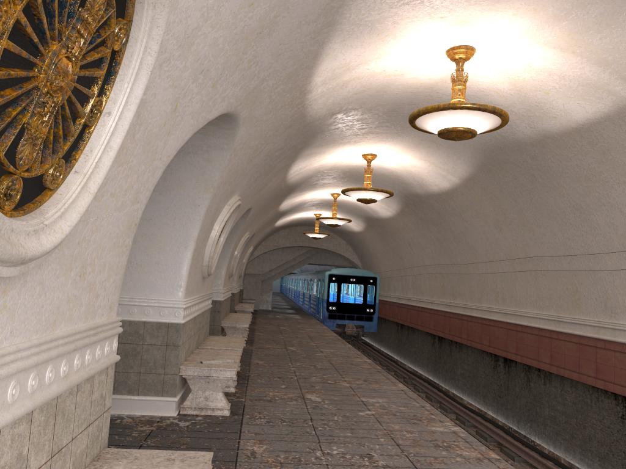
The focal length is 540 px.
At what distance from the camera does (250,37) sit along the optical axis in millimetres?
3382

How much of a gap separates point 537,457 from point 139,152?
7.47 meters

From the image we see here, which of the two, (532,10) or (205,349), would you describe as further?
(205,349)

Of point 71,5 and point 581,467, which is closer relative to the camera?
point 71,5

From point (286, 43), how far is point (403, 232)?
1221 cm

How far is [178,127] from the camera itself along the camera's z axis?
3249mm

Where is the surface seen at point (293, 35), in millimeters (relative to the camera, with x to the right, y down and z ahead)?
(-141, -1456, 3966)

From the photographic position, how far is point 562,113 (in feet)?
20.8

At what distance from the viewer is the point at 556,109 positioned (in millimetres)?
6309

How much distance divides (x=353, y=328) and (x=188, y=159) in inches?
644

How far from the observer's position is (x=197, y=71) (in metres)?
2.99

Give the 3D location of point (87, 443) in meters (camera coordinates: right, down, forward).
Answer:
(-1.14, 1.06, 2.73)

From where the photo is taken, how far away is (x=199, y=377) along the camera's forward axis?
588 centimetres

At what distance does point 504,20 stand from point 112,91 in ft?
13.5

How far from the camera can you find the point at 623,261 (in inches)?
276

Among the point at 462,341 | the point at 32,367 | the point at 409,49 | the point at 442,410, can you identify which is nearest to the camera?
the point at 32,367

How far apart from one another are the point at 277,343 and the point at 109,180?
10715 mm

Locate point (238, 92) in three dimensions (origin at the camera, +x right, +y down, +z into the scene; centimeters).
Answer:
(-55, -106, 403)

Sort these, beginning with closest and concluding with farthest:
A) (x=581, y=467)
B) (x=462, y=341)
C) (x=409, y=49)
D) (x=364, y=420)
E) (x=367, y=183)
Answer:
(x=409, y=49), (x=364, y=420), (x=581, y=467), (x=367, y=183), (x=462, y=341)

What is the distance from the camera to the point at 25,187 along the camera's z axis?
193 centimetres

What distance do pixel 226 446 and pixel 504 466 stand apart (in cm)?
246

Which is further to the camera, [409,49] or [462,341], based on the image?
[462,341]

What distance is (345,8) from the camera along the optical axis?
411 centimetres
